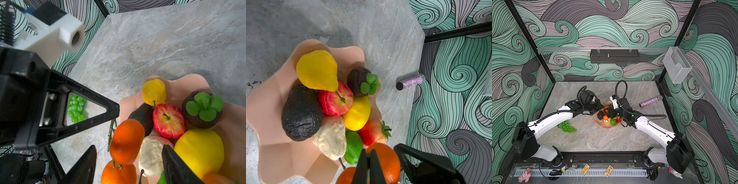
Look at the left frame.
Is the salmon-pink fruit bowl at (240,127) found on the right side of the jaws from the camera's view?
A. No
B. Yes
B
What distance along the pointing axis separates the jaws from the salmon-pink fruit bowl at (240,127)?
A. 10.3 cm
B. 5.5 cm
B
